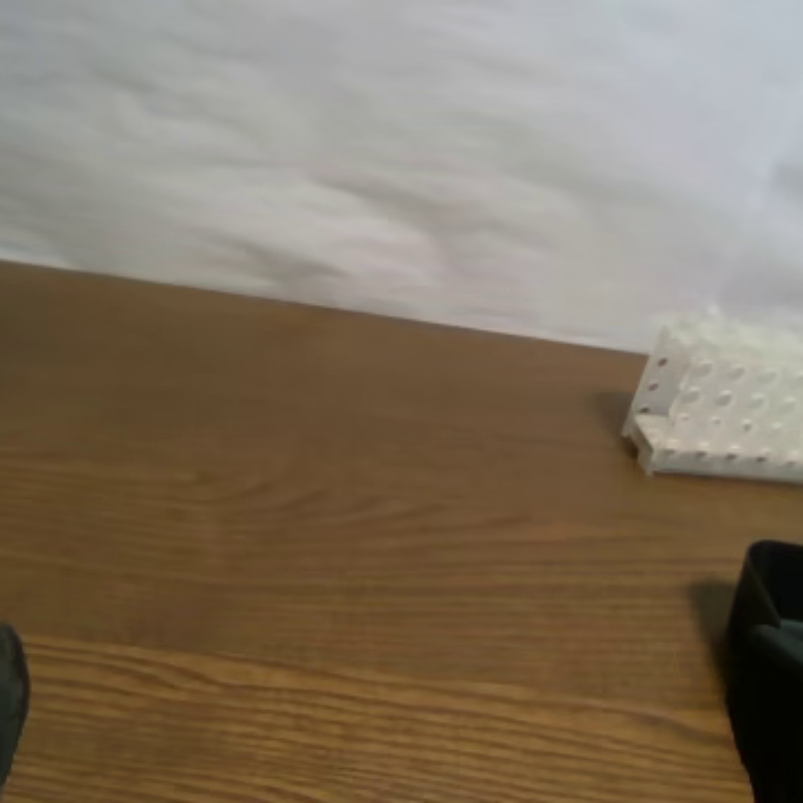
### Work out how far the white perforated rack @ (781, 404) is from the camera's viewpoint. I need it in cm. Answer in JSON.
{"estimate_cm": 45.9}

### Is the target, the white perforated rack, left or right of where the fingers are? Answer in JSON.
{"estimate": "right"}

